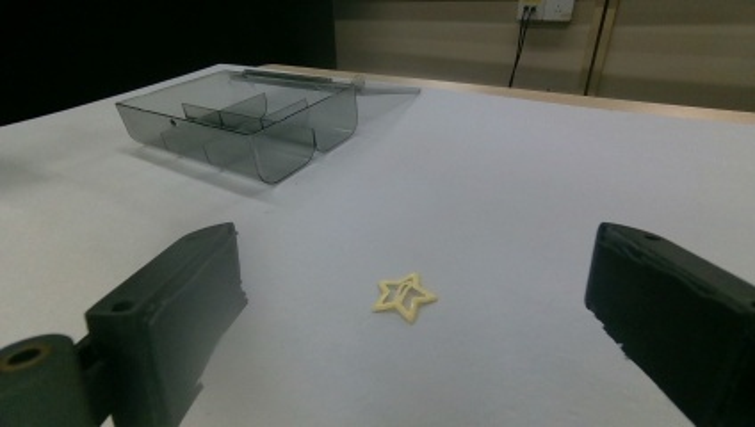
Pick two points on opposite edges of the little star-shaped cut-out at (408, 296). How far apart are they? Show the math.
True size: about 2.4 cm
Opposite edges: (380, 287), (428, 303)
Apparent size = sqrt((428 - 380)^2 + (303 - 287)^2) = 51 px
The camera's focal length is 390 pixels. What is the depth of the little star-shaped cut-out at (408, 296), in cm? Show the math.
Depth = focal length * true size / apparent size = 390 * 2.4 / 51 = 18.4 cm
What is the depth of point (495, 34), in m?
1.36
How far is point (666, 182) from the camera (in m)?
0.24
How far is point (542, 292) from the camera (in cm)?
17.7
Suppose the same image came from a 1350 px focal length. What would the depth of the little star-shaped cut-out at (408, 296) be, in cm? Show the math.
Depth = focal length * true size / apparent size = 1350 * 2.4 / 51 = 63.5 cm
